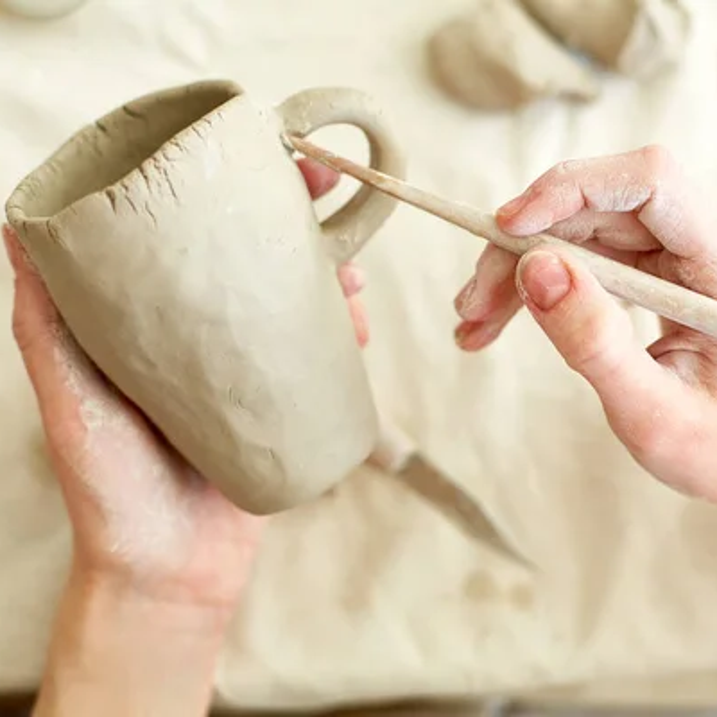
- How much distance separates the camera from the unfired clay mug? In cm, please. Just the number.
= 40.8
- How far apart are the surface at (699, 513) and the unfired clay mug at (215, 278) in real space, point to point? In cm, please. Just the number.
= 19.8
- From the camera, how far is the second wooden tool at (683, 303)? In cm, please. Just the number.
= 39.7
- Say which is nearer to the lens: the surface at (106, 517) or the surface at (264, 77).
= surface at (106, 517)
